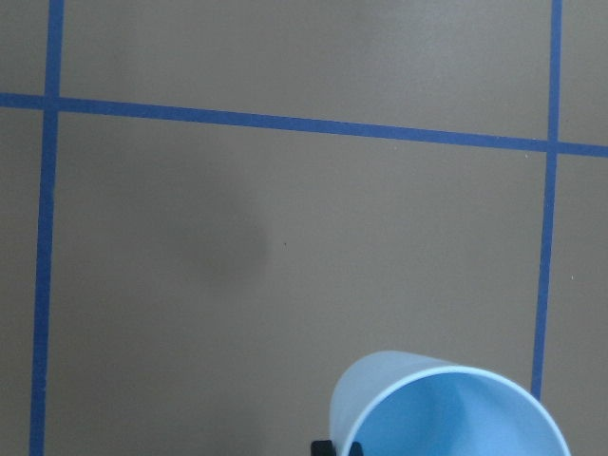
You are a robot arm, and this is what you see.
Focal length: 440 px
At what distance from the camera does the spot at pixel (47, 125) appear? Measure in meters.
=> About 0.318 m.
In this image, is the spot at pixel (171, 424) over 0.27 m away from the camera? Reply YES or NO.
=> YES.
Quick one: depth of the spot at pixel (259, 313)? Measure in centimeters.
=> About 34.6 cm.
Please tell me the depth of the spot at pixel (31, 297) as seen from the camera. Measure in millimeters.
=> About 320 mm.
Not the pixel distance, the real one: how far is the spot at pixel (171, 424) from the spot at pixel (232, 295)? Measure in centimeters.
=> About 10.8 cm.
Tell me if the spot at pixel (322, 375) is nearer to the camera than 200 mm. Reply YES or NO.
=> NO.
